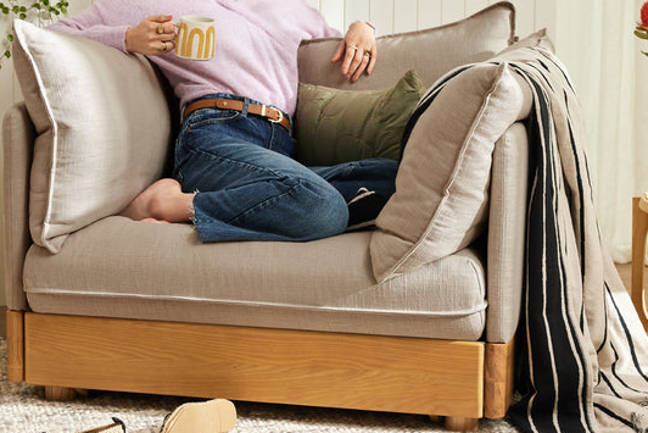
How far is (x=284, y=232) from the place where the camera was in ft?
7.92

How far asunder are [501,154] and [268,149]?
674mm

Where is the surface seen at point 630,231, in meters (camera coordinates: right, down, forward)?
(1.08, 0.05, 4.13)

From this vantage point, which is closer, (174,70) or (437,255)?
(437,255)

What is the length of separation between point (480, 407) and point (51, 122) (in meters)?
1.04

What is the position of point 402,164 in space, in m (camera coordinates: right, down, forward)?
(0.16, -0.11, 2.39)

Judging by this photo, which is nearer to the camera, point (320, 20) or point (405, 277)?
point (405, 277)

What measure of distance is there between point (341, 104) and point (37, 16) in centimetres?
100

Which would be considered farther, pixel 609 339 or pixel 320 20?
pixel 320 20

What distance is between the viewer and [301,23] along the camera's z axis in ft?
10.1

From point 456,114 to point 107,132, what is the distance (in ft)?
2.48

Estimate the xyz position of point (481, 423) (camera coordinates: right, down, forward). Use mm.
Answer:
(322, 421, 2425)

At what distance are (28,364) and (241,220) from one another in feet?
1.83

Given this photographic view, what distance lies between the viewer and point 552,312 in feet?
7.77

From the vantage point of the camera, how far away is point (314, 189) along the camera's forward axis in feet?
7.96

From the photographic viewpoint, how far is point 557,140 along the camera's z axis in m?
2.40

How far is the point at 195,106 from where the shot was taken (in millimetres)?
2781

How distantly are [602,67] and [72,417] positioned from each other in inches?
89.5

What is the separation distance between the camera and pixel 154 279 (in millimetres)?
2392

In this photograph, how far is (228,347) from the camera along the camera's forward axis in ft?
7.90

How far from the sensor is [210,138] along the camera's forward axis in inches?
106
